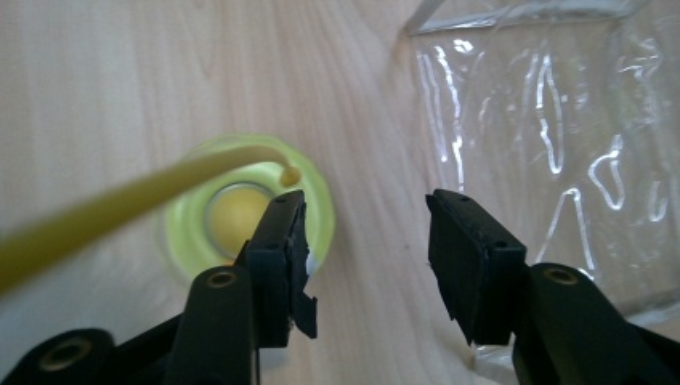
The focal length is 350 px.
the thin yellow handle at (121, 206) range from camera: 21 centimeters.
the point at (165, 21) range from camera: 23 centimeters.
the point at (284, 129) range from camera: 23 centimeters.
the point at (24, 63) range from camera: 21 centimeters.
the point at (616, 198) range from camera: 26 centimeters.
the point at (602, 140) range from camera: 27 centimeters.
